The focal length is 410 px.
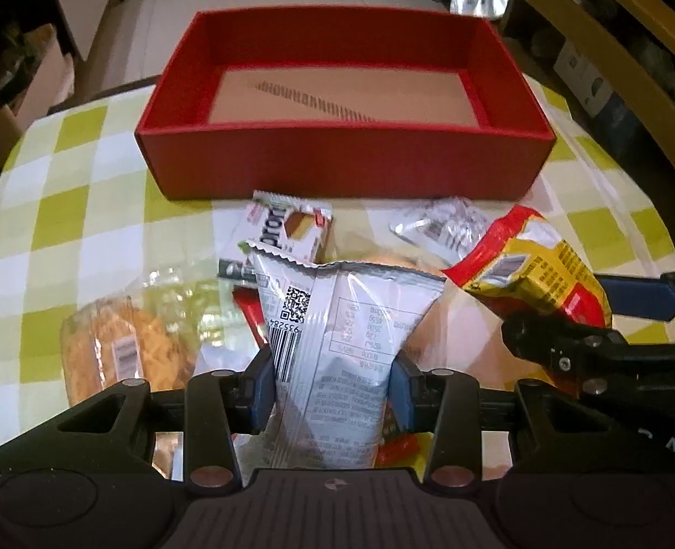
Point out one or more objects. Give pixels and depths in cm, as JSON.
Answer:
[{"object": "small silver packet", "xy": [441, 224], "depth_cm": 28.1}, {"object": "Kapron wafer pack", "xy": [293, 224], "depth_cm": 26.5}, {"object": "red box", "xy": [347, 152], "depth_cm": 25.9}, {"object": "silver-white snack packet", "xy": [342, 330], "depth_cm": 13.7}, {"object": "green-checked tablecloth", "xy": [62, 220], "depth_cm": 28.7}]

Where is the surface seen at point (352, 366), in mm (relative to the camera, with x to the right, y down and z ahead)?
(5, 31, 135)

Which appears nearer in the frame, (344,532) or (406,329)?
(344,532)

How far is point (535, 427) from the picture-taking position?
0.237 feet

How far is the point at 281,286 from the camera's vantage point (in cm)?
14.0

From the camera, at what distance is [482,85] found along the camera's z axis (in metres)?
0.345

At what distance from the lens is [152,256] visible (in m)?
0.276

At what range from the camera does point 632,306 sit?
0.148 metres

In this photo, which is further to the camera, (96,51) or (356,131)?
(96,51)

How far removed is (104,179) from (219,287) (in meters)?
0.156

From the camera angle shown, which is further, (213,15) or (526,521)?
(213,15)

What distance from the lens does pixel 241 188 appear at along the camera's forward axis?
28.8cm

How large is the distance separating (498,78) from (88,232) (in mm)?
370

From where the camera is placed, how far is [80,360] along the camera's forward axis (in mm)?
204

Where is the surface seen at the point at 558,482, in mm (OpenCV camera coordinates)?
(36, 34, 54)

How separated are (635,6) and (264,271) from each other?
547 millimetres

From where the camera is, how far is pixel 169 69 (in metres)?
0.269

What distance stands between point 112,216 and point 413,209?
23.6 cm
